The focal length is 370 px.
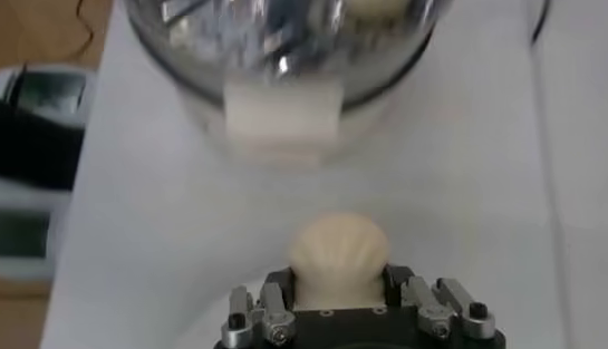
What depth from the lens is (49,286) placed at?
3.445ft

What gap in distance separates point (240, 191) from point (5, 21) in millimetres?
1396

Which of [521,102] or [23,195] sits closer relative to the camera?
[521,102]

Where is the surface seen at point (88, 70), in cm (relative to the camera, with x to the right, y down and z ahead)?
(-59.4, -28.5, 105.3)

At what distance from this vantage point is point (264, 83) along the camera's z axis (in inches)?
10.32

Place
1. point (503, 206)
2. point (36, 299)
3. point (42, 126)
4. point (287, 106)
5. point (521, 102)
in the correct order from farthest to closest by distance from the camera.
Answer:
1. point (36, 299)
2. point (42, 126)
3. point (521, 102)
4. point (503, 206)
5. point (287, 106)

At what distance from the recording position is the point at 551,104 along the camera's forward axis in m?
0.507

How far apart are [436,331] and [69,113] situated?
113.0 cm

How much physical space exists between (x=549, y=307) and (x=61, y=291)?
1.863ft

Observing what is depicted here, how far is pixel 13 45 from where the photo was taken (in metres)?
1.301

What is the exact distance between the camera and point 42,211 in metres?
0.901

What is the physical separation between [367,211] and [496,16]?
1.207 ft

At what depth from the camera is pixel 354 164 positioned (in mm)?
471

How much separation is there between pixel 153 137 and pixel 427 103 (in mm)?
362

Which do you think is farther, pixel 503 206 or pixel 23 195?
pixel 23 195

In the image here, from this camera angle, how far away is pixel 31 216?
0.895 m

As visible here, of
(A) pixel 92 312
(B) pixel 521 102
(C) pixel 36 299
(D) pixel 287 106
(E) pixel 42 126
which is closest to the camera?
(D) pixel 287 106

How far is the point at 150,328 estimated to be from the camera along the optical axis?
0.398 metres

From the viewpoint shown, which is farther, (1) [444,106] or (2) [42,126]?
(2) [42,126]

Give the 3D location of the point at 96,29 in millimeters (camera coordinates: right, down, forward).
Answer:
(-730, -509, 1346)

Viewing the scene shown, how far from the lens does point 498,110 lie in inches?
19.89

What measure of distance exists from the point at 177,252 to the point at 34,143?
2.087ft

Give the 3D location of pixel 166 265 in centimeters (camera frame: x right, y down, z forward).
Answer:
(-15.5, 10.4, 41.8)
